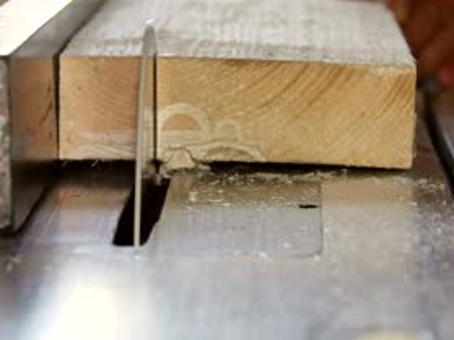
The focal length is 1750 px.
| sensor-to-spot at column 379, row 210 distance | 69 centimeters |
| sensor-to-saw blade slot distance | 70 centimeters |
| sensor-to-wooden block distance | 71 centimeters |
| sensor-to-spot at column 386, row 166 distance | 73 centimeters |
